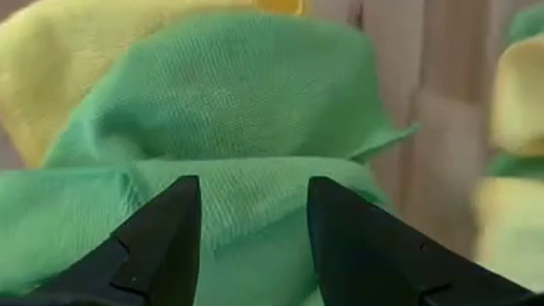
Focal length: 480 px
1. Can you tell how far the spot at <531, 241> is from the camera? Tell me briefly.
About 224 millimetres.
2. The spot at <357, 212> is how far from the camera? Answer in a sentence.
It's about 89 millimetres away.
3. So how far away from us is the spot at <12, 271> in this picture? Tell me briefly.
About 193 millimetres.
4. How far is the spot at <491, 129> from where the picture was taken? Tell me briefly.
Approximately 295 millimetres.
